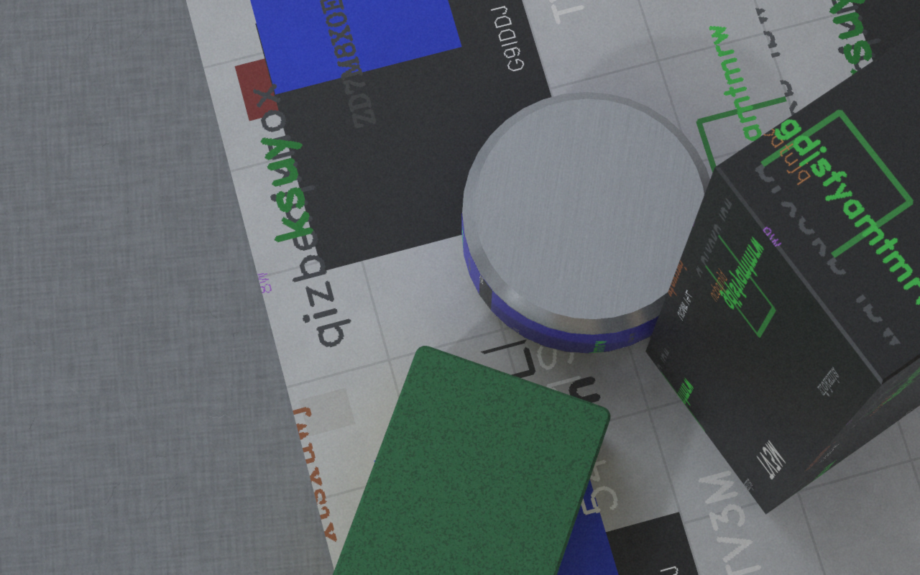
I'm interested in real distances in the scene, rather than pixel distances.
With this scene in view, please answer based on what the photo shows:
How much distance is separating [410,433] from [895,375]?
0.652 ft

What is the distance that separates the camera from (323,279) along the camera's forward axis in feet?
2.355

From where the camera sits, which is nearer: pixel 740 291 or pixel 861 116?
pixel 861 116

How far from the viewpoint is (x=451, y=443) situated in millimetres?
664

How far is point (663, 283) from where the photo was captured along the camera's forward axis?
68.1 cm

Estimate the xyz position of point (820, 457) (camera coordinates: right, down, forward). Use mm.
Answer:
(106, 50, 609)

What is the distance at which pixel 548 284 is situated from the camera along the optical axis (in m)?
0.681

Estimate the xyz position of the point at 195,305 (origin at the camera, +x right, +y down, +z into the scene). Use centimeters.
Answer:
(-9.2, 0.6, 71.6)

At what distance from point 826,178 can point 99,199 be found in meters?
0.300

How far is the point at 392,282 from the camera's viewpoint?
0.717 m

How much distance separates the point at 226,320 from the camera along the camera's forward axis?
0.715 m

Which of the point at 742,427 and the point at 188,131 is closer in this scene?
the point at 742,427

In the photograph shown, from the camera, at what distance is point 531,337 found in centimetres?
70.3

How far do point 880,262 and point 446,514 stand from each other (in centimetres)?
19.5

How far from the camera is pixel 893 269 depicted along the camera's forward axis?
0.515 meters

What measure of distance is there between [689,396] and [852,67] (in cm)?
14.0

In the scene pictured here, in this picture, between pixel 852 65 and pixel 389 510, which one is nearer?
pixel 389 510

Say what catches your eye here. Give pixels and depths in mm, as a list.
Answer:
- can [581,219]: 687 mm
